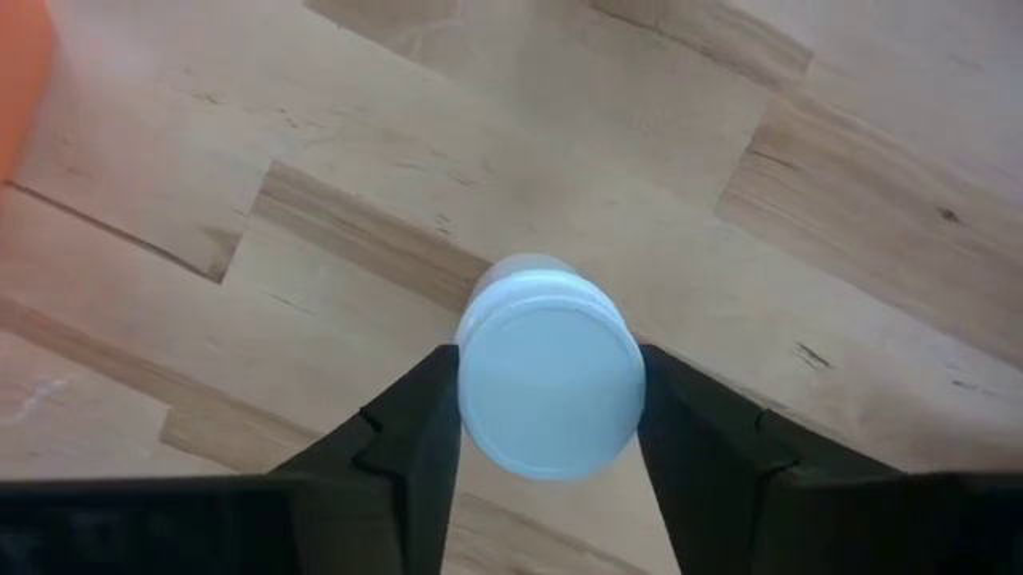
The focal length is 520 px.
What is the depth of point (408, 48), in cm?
15.4
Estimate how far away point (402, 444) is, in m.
0.07
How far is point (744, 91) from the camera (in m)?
0.16
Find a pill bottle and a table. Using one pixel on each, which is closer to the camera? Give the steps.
Pill bottle: at (550, 384), depth ≈ 9.4 cm
Table: at (831, 190), depth ≈ 16.1 cm
Comparison: 9.4 < 16.1
Closer to the camera: pill bottle
